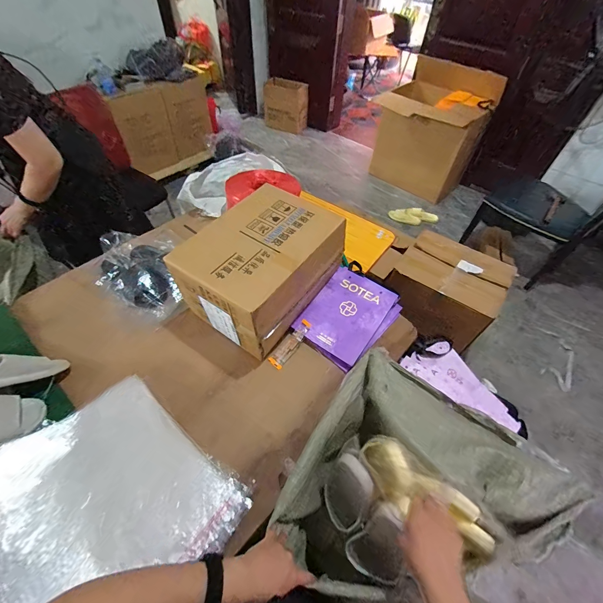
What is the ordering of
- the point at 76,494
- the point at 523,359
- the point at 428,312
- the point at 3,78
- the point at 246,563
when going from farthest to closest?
the point at 523,359 > the point at 428,312 > the point at 3,78 > the point at 76,494 > the point at 246,563

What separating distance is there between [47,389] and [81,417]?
0.142 metres

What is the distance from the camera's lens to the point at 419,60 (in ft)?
6.558

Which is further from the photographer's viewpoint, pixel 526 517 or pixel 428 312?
pixel 428 312

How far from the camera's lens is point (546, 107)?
167.4 cm

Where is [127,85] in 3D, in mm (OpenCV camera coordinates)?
(-1046, -1299, 1778)

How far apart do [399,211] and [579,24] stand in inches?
45.47

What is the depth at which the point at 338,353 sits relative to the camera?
799mm

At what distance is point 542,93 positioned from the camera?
65.29 inches

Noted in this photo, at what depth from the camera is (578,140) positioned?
1.686 metres

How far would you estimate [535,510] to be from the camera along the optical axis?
555 mm

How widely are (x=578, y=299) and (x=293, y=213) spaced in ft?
5.448

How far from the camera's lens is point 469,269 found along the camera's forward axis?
1246 millimetres

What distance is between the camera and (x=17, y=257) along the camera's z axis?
1.016 m

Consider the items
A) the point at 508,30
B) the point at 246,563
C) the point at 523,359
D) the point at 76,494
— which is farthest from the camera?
the point at 508,30

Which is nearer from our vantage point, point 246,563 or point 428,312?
point 246,563

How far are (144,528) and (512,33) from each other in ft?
8.735

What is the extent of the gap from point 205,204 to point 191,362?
70.9 cm

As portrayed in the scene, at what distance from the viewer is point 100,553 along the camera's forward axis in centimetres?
50.2

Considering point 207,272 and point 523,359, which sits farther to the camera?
point 523,359

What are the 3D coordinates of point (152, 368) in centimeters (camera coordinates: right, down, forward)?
(-39.3, 17.6, 77.9)

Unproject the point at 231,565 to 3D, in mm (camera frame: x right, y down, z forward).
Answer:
(-96, 363, 407)

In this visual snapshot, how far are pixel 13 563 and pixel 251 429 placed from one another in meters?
0.430
